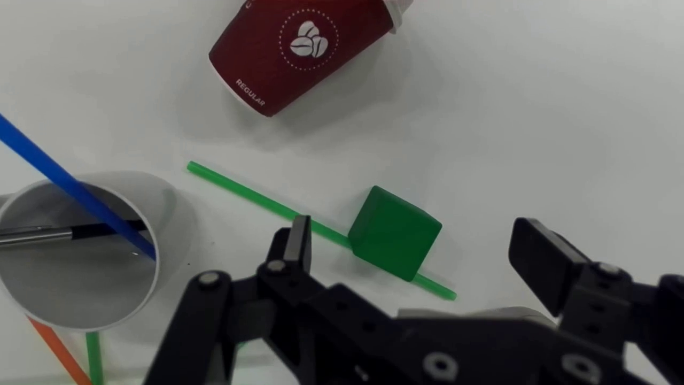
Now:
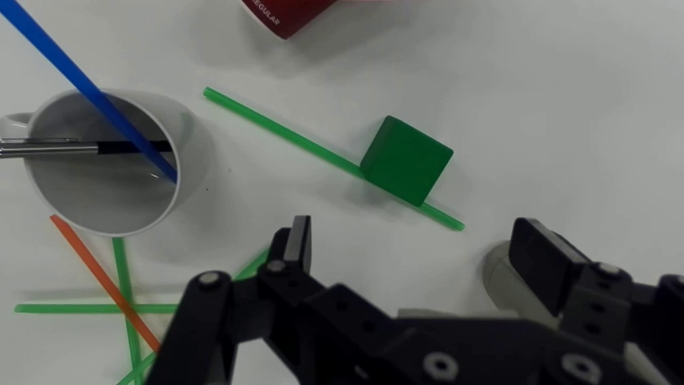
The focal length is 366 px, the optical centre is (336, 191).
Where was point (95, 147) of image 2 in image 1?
[69, 233]
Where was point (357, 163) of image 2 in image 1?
[344, 234]
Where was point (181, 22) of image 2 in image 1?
[165, 99]
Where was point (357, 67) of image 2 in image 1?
[342, 139]
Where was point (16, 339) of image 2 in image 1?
out of view
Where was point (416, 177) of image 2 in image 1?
[406, 251]
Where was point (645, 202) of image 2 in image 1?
[634, 264]
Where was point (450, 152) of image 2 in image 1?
[438, 225]
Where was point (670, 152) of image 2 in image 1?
[653, 214]
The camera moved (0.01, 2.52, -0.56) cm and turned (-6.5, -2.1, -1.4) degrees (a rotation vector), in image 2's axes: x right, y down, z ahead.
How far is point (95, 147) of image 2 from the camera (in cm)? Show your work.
Same point in image 1: (69, 233)
Lens distortion: small
Corrected for the turn = (69, 233) rotated by (6.5, 2.1, 1.4) degrees = (90, 185)
Shift in y = 185 - 147 = 38 px
Pixels from centre = 185 - 191 = -6 px
Depth = (focal length · move down - pixels from centre · move ahead) / shift = (366 · 2.52 - (-6) · (-0.56)) / 38 = (922.32 - 3.36) / 38 = 918.96 / 38 = 24.2 cm
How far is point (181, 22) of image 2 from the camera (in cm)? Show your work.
Same point in image 1: (165, 99)
Lens distortion: small
Corrected for the turn = (165, 99) rotated by (6.5, 2.1, 1.4) degrees = (178, 51)
Shift in y = 51 - 22 = 29 px
Pixels from centre = 51 - 191 = -140 px
Depth = (focal length · move down - pixels from centre · move ahead) / shift = (366 · 2.52 - (-140) · (-0.56)) / 29 = (922.32 - 78.4) / 29 = 843.92 / 29 = 29.1 cm
